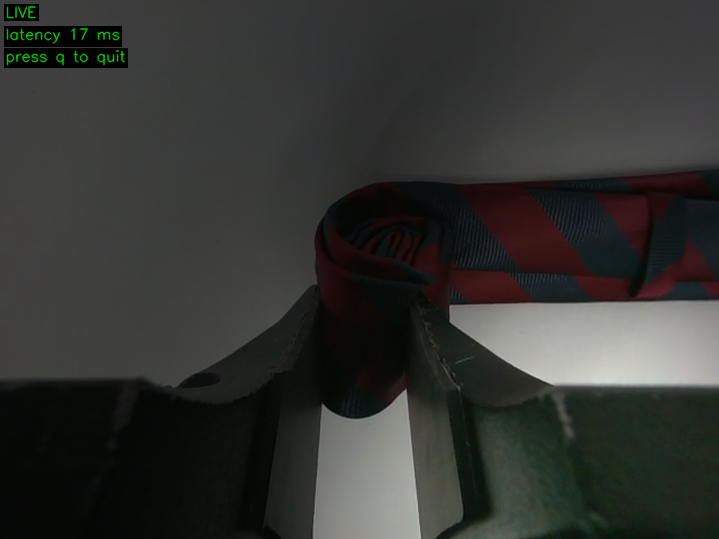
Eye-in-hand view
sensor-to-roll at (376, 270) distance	0.140 meters
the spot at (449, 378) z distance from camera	0.083 meters
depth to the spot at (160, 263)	0.192 meters
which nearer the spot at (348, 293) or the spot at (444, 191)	the spot at (348, 293)
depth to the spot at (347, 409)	0.140 meters
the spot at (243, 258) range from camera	0.194 meters
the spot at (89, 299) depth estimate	0.193 meters
